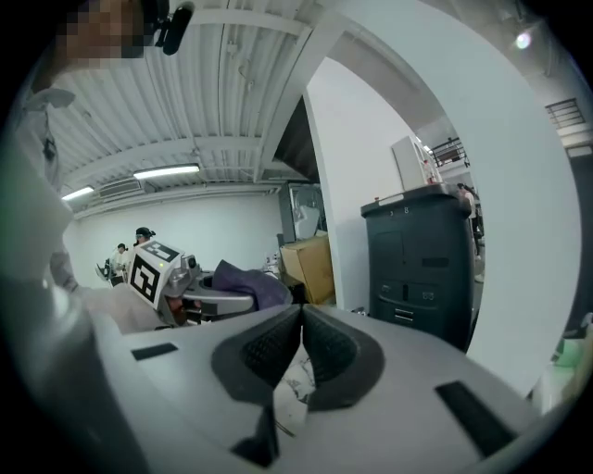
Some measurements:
When you look at this picture and think about how far things are from the camera, which would you say is nearer, the point at (397, 168) or the point at (422, 278)?
Answer:
the point at (422, 278)
Tell me how far into the scene the point at (284, 212) sits, measured from the camera. Report lengths in millimeters.
Answer:
1975 mm
How far back from the lens is the point at (220, 281)? Report lengths in millimeters.
Answer:
195 mm
